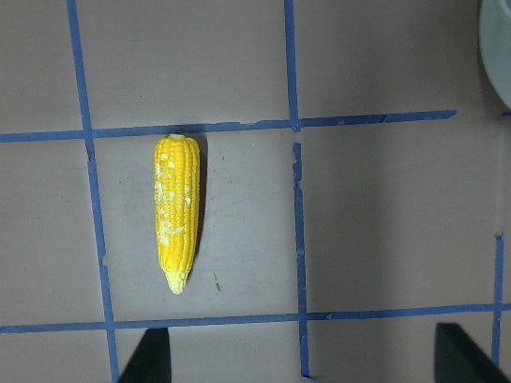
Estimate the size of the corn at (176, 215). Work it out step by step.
Real size ≈ 18.1 cm
Edges: (176, 135), (176, 293)
Apparent size = 293 - 135 = 158 px
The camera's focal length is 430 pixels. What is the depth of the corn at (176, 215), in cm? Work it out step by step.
Distance from the camera = focal length * real size / apparent size = 430 * 18.1 / 158 = 49.3 cm
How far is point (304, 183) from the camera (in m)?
0.506
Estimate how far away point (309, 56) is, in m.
0.482
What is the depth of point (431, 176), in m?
0.504
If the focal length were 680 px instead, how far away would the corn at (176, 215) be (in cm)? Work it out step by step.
Distance from the camera = focal length * real size / apparent size = 680 * 18.1 / 158 = 77.9 cm
